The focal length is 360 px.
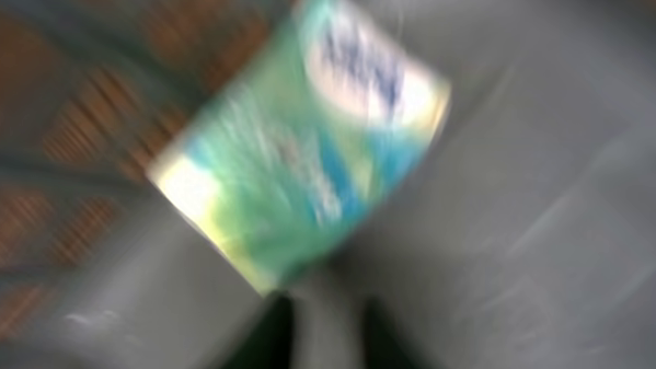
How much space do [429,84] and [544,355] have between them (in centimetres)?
9.8

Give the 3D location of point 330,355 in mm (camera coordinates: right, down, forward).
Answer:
(1, 59, 122)

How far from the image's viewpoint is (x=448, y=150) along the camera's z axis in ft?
0.413

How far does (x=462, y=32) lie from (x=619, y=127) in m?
0.061

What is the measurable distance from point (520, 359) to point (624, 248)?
0.161ft

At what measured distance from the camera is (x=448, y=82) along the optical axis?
0.128 metres

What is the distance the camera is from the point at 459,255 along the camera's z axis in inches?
4.79

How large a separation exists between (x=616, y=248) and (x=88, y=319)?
0.192 metres

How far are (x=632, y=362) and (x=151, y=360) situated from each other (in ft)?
0.546

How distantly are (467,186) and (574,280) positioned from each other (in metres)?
0.045

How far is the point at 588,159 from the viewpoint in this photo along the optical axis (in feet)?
0.386

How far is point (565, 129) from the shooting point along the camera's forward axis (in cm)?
12.0

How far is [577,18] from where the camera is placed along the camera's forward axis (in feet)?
0.388

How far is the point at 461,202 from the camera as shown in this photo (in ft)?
0.405

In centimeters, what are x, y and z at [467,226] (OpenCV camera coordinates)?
(4.8, 1.4, 12.2)

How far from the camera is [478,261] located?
12.1 centimetres

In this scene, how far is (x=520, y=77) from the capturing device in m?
0.124

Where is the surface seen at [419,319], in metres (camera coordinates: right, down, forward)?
(0.032, 0.046, 0.122)
